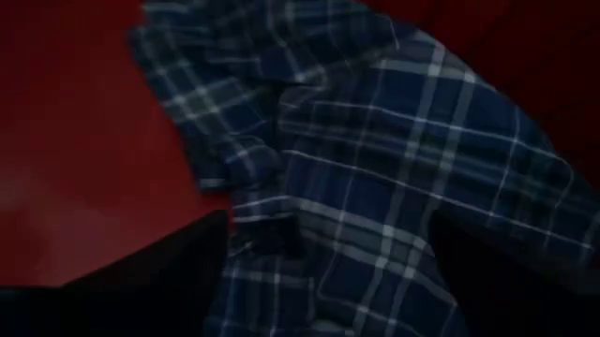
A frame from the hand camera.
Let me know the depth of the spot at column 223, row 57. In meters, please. The distance between the lens and the spot at column 223, row 57 is 0.236 m.
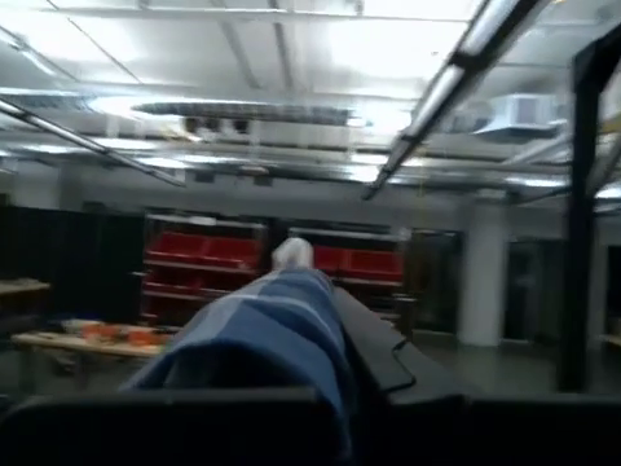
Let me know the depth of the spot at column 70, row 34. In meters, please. The distance between the lens and the spot at column 70, row 34 is 3.202 m.
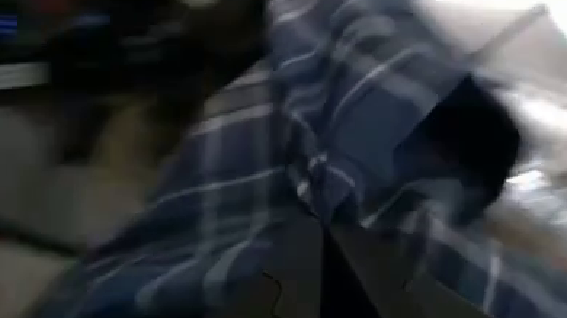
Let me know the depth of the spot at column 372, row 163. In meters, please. The distance between the lens and the spot at column 372, row 163 is 0.125 m.
